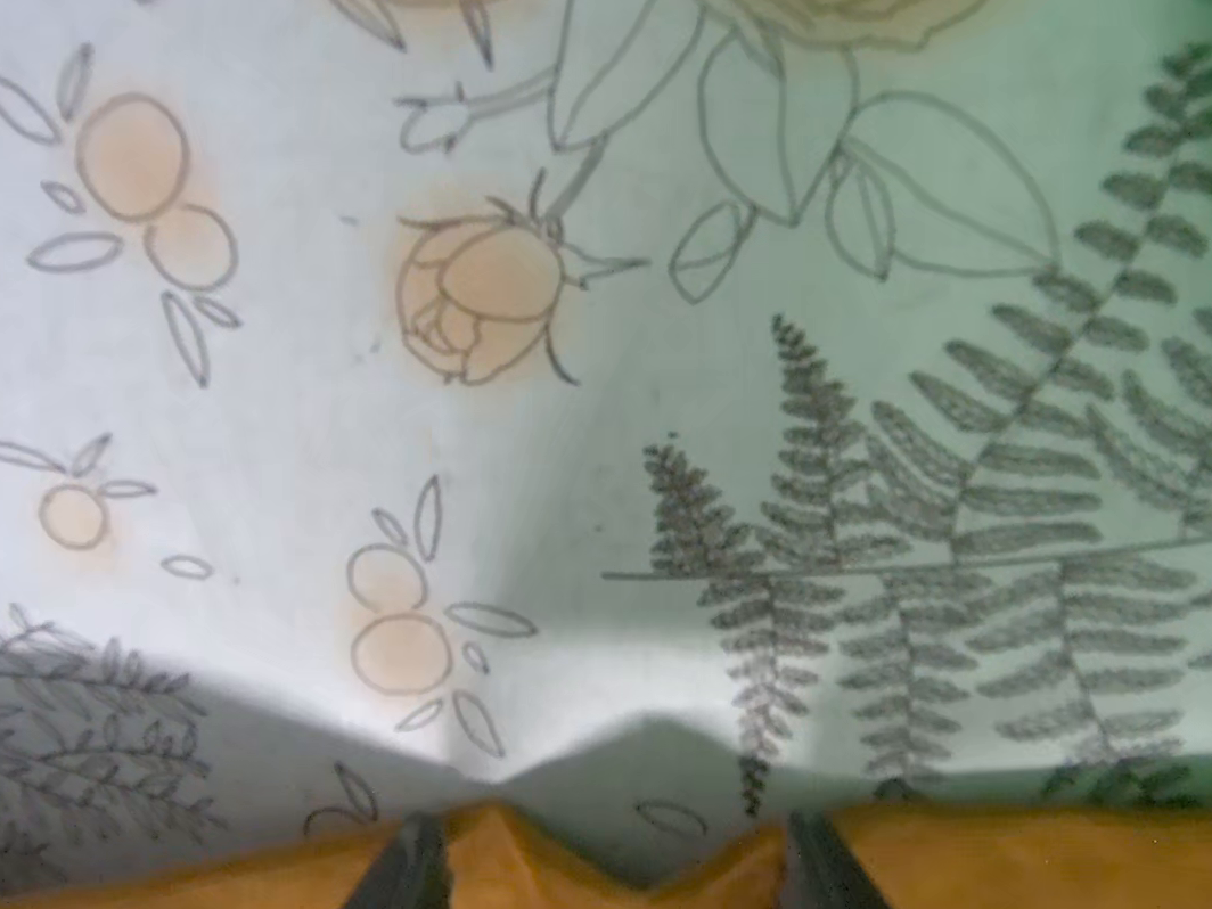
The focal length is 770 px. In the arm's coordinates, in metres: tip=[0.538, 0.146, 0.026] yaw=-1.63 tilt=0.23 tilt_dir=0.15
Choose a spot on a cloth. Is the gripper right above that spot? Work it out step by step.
Cloth: at (407, 272)
Where the gripper would land: (618, 814)
Gap right in the picture ~ -0.024 m
Gap up in the picture ~ 0.066 m
Picture right, in the arm's axes = (cos(yaw), sin(yaw)) = (cos(-1.63), sin(-1.63)) = (-0.059, -0.998)
Picture up, in the arm's axes = (-sin(yaw), cos(yaw)) = (0.998, -0.059)
Move = gap right * picture right + gap up * picture up = -0.024 * (-0.059, -0.998) + 0.066 * (0.998, -0.059) = (0.067, 0.020) m
Target = tip + move = (0.538, 0.146) + (0.067, 0.020) = (0.605, 0.166) m
Distance to move = sqrt(0.067**2 + 0.020**2) = 0.070 m
Lined up (within 0.02 m)? 0.070 >= 0.02, so no
